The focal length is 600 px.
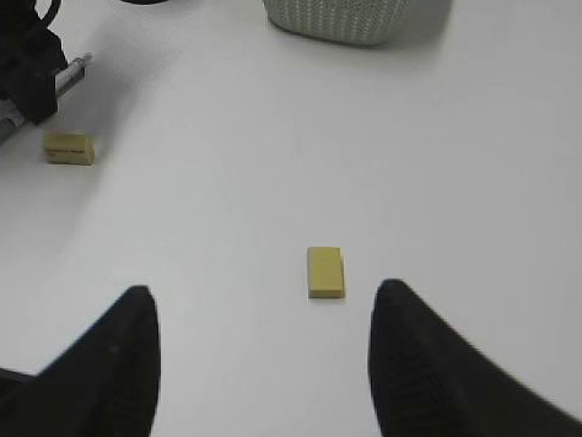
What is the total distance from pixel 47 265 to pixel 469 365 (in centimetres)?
34.6

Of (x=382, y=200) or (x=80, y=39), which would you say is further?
(x=80, y=39)

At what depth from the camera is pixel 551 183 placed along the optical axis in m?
0.444

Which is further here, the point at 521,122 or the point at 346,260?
the point at 521,122

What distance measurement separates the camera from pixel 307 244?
0.402m

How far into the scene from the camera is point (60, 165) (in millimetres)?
431

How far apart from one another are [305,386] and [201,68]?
28.3 centimetres

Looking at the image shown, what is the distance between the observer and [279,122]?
1.536ft

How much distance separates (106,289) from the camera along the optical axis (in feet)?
1.232

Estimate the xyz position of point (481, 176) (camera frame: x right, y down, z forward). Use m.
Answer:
(0.139, -0.031, 0.445)

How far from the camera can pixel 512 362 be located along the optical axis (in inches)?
14.23

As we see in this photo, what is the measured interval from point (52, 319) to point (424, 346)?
0.317 m

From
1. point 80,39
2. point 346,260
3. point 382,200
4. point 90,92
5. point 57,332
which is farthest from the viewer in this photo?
point 80,39

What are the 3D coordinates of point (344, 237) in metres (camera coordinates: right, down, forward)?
(0.036, 0.013, 0.407)

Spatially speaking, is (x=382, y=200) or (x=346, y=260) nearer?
(x=346, y=260)

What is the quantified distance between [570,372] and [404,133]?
20.3cm

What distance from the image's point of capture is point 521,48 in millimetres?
534

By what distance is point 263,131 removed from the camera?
0.461 m

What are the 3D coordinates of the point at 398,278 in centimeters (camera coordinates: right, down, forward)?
(6.9, 3.8, 39.1)

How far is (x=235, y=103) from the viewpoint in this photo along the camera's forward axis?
478 mm

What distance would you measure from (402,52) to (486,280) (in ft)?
0.751

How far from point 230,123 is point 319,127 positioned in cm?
7.0

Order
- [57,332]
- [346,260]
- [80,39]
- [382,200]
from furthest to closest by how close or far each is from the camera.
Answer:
[80,39], [382,200], [346,260], [57,332]
